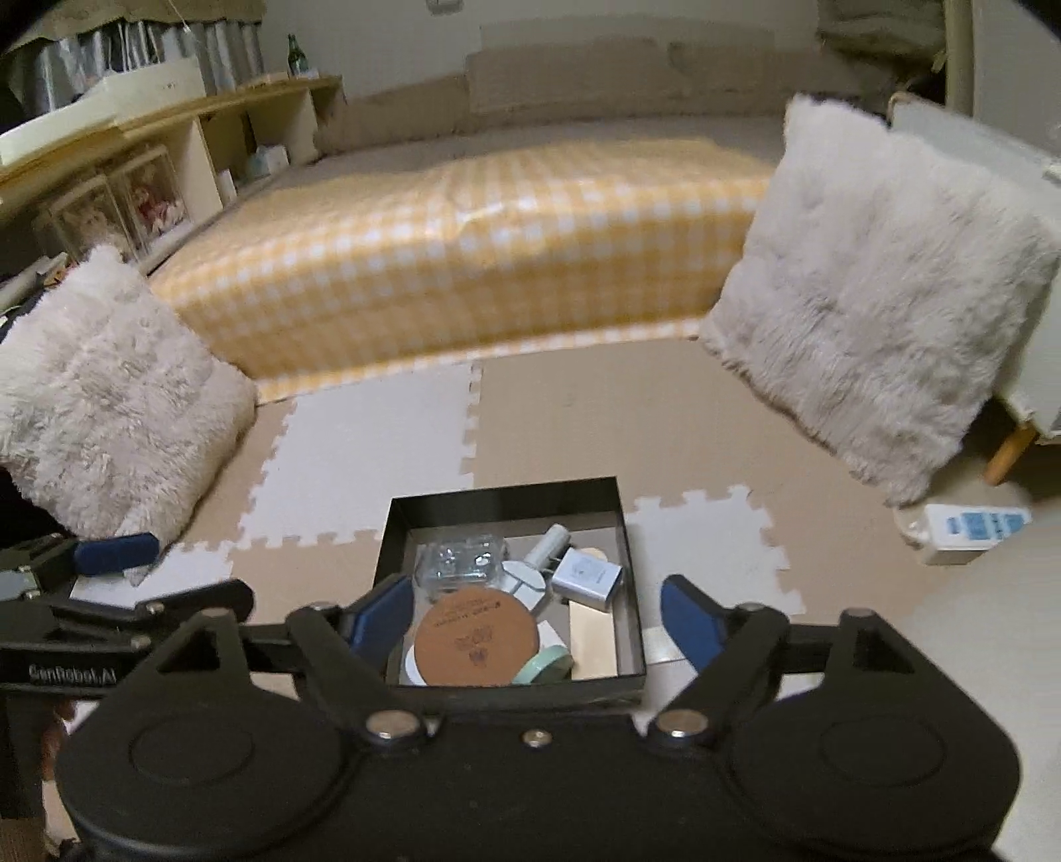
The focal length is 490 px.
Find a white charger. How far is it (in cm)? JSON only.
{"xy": [587, 576], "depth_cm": 37.4}
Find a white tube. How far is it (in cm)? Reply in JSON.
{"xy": [550, 543], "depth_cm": 41.4}
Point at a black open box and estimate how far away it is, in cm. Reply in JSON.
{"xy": [504, 494], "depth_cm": 41.8}
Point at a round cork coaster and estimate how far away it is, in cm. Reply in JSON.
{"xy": [474, 638], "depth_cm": 35.5}
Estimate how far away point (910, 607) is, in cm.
33.9
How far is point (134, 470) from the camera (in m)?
0.441
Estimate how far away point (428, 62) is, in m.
1.367
